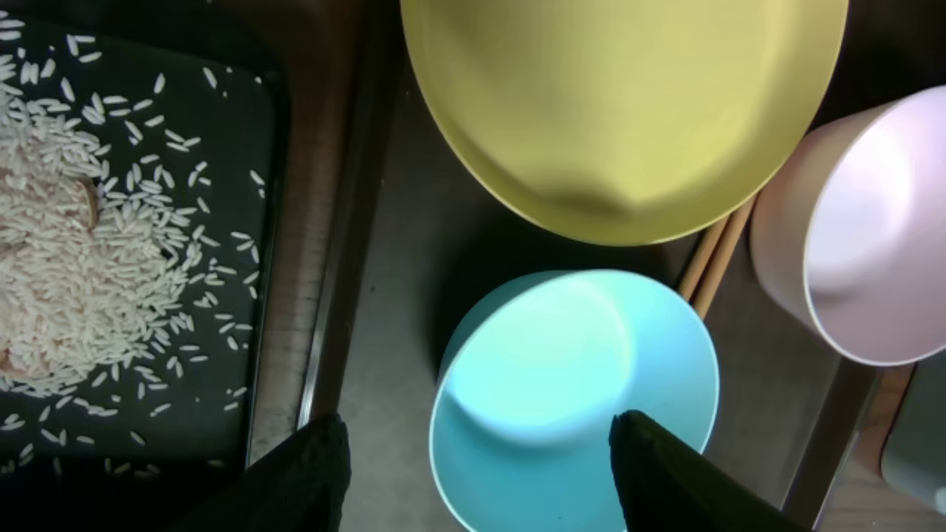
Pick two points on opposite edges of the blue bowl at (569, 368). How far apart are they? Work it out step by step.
Real span ≈ 11.9 cm
Opposite edges: (435, 401), (719, 401)
Apparent span = 719 - 435 = 284 px
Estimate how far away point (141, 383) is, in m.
0.185
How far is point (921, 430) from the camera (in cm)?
28.7
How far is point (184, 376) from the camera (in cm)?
18.9
